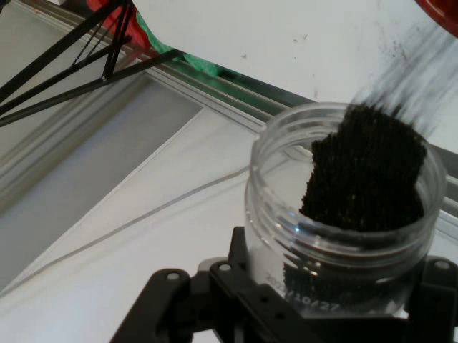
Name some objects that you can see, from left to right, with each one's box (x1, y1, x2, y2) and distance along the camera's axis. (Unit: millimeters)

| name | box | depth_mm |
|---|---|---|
| black metal tripod | [0, 0, 182, 127] | 831 |
| red cloth | [87, 0, 150, 49] | 1098 |

